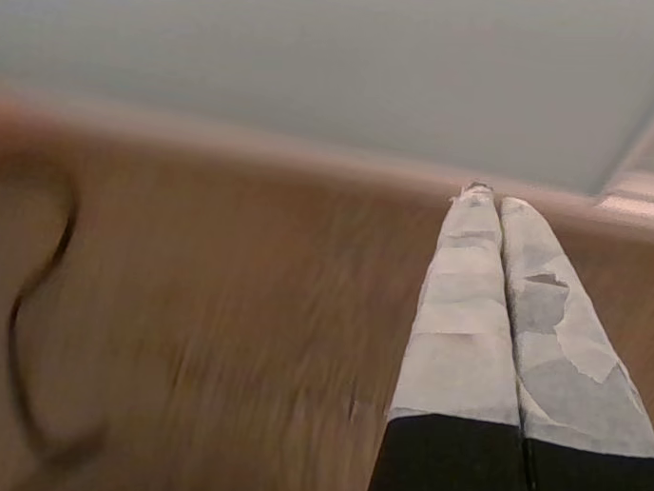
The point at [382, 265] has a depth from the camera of 80.2 cm.
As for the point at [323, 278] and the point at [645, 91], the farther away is the point at [323, 278].
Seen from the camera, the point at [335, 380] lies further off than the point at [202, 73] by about 12.4 cm.
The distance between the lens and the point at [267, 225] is 84.2 cm.
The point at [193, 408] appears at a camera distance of 80.3 cm.
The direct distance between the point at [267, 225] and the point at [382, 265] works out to 16.3 cm.
